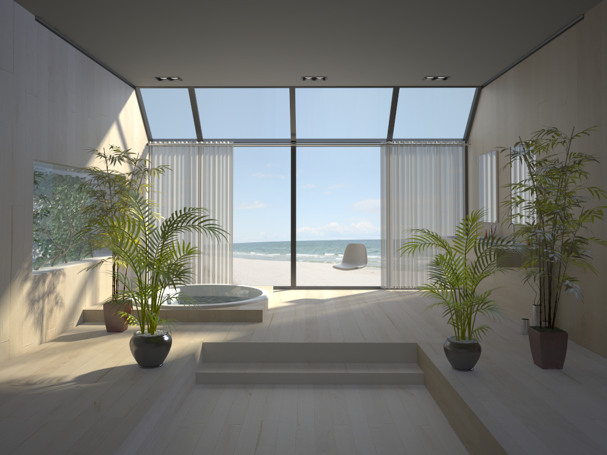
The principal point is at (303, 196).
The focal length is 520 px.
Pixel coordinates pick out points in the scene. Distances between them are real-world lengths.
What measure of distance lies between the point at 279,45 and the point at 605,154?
3027 mm

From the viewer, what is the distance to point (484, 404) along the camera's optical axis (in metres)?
3.07

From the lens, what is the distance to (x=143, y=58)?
561 cm

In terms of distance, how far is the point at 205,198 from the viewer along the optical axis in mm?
7412

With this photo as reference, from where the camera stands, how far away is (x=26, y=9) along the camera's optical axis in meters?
4.23

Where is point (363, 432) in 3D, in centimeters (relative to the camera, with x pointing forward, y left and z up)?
(330, -38, -149)

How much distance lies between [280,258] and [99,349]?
1348 centimetres

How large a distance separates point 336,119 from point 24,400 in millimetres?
15457

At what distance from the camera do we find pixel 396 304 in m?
6.27

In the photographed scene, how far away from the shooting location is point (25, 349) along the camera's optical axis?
422 cm

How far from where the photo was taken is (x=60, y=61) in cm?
484

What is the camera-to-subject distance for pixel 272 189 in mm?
17735

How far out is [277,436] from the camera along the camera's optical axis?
10.6 ft

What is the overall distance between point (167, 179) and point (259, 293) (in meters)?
2.27

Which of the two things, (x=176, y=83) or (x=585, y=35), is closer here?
(x=585, y=35)

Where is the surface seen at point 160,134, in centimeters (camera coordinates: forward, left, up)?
(1657, 452, 193)

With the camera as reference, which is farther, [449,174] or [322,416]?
[449,174]

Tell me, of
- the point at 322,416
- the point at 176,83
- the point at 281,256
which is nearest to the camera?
the point at 322,416

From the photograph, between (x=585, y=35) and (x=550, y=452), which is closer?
(x=550, y=452)

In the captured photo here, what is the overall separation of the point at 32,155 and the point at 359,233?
1404 cm

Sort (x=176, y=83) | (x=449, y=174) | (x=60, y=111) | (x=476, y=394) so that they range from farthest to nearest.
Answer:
(x=449, y=174) → (x=176, y=83) → (x=60, y=111) → (x=476, y=394)

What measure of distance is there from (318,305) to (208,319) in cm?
144

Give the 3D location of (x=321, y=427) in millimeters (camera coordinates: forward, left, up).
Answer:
(3377, -116, -1490)
